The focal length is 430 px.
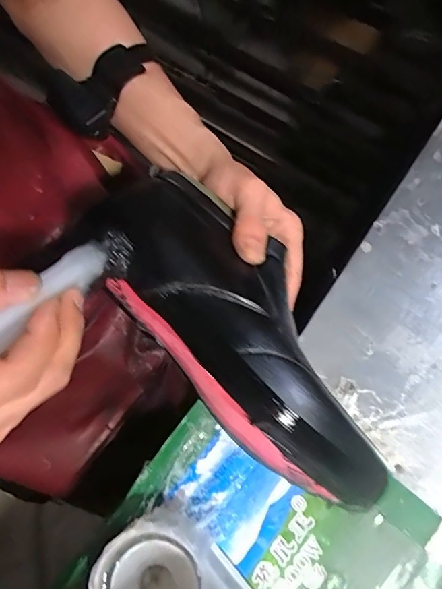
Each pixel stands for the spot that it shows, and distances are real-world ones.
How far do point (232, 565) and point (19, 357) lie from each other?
10.64 inches

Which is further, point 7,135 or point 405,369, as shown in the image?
point 405,369

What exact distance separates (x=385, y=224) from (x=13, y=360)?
1.312 ft

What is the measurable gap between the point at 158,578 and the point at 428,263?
0.395 m

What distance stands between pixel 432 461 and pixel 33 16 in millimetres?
552

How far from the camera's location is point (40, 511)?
41.90 inches

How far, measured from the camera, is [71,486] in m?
0.491

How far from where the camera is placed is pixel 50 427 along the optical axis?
49.3 cm

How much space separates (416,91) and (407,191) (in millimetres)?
360

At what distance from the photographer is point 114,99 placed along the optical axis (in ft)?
1.333

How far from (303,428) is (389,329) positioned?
220 millimetres

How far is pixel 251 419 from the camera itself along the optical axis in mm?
264

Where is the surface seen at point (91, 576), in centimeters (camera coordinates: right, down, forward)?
(-9.6, 21.0, 31.7)

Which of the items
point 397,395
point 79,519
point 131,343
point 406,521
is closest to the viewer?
point 406,521

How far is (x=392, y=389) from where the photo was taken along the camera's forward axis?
1.340 feet

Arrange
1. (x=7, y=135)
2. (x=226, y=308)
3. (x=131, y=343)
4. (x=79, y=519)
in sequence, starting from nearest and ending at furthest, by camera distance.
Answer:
(x=226, y=308)
(x=7, y=135)
(x=131, y=343)
(x=79, y=519)

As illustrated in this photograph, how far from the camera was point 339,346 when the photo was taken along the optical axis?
16.89 inches

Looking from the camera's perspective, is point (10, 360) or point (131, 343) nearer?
point (10, 360)

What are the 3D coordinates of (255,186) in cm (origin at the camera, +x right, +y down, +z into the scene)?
(2.8, -8.6, 34.1)

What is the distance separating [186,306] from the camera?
0.270 metres

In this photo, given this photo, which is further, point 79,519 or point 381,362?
point 79,519

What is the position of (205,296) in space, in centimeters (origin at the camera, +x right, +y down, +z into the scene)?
(-1.0, 0.1, 26.9)

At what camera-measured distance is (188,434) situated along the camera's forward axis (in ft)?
1.263
